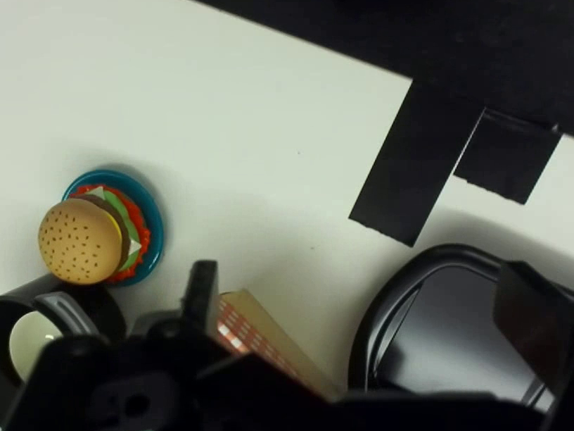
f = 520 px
more remote of the surface at (321, 246) and the surface at (517, 32) = The surface at (517, 32).
more remote of the surface at (473, 305) and the surface at (284, 5) = The surface at (284, 5).
the surface at (151, 289) camera distance = 43.4cm.
the surface at (466, 352) depth estimate = 38.4cm.
the surface at (241, 31) depth = 37.8cm.
3D dist the surface at (517, 32) to the surface at (321, 246) = 91.0cm.
